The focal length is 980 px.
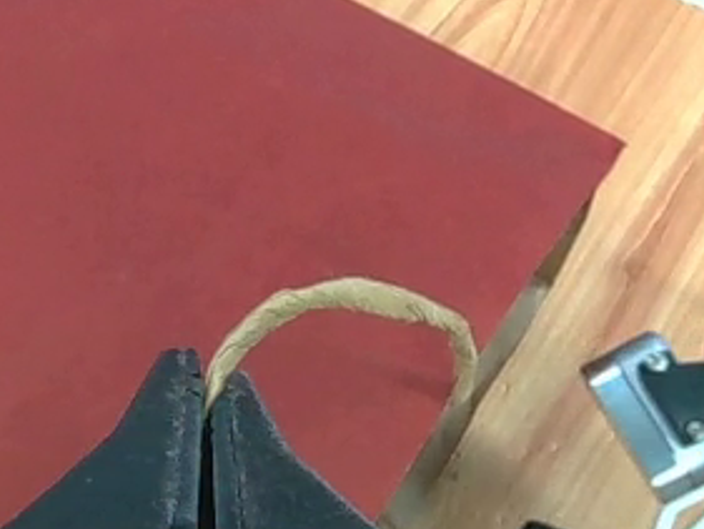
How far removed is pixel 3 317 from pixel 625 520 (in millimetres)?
259

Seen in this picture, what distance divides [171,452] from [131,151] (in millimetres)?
197

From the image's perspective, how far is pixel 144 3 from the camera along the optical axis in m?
0.304

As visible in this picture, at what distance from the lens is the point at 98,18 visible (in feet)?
0.985

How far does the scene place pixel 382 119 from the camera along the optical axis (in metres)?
0.296

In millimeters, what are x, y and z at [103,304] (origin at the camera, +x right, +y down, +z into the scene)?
(-70, 11, 268)

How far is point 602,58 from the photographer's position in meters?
0.485

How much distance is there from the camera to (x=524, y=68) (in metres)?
0.476

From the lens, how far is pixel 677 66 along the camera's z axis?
1.604 feet

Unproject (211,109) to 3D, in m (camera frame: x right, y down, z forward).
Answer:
(-0.043, -0.047, 0.293)

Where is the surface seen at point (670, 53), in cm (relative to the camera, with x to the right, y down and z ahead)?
(15.0, -10.1, 49.2)

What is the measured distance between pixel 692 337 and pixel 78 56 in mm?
283

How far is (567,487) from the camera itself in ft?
1.318

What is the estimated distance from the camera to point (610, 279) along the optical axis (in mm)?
440

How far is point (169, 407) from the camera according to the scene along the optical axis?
11.8cm
